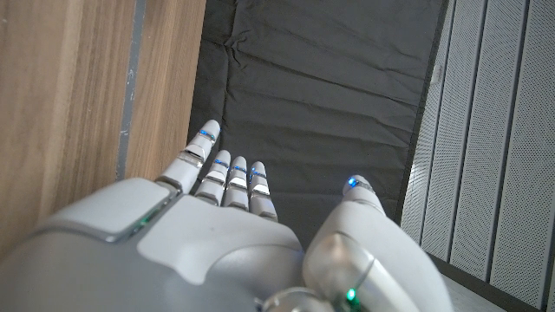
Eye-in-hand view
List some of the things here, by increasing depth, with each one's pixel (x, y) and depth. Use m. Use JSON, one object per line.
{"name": "brown wooden panel", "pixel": [170, 43], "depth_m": 0.304}
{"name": "black fabric sheet", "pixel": [322, 94], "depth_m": 0.676}
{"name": "perforated metal panel", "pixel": [498, 68], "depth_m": 1.122}
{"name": "perforated metal panel", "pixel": [457, 95], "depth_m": 1.313}
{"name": "perforated metal panel", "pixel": [416, 192], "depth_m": 1.516}

